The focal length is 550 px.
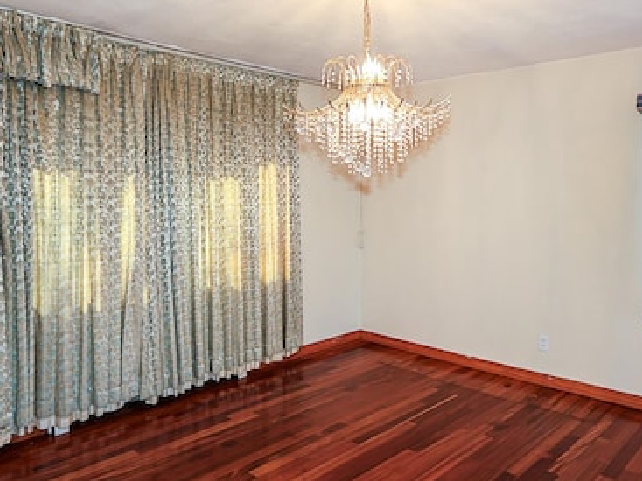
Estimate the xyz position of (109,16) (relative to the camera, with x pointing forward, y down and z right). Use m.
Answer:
(3.20, -1.26, -1.19)

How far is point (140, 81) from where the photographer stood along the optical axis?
375cm

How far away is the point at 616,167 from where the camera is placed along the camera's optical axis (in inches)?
148

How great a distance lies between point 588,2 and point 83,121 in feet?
9.83

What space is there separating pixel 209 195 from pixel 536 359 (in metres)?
2.83

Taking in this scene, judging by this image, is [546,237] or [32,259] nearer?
[32,259]

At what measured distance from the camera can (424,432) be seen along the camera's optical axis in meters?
3.42

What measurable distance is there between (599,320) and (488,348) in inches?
37.4

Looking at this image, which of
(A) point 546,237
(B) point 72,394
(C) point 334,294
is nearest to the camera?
(B) point 72,394

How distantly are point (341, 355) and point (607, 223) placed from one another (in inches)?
99.2

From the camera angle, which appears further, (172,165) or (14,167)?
(172,165)

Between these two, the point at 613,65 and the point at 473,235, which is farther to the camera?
the point at 473,235

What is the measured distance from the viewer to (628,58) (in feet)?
12.0

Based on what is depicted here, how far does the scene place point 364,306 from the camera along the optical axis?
18.1 feet

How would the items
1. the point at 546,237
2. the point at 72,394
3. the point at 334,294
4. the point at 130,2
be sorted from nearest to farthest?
the point at 130,2
the point at 72,394
the point at 546,237
the point at 334,294

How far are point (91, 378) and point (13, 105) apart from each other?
1.72 metres

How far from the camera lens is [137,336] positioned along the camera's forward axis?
3.80 metres

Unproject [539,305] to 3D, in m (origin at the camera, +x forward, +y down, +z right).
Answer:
(4.22, 0.51, 1.71)

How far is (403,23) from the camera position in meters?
3.20

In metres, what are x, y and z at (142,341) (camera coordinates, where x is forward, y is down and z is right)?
(3.84, 0.69, -1.21)

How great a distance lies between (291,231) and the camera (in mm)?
4731

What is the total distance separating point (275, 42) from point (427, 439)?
2708 mm

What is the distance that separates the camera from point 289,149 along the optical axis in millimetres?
4699
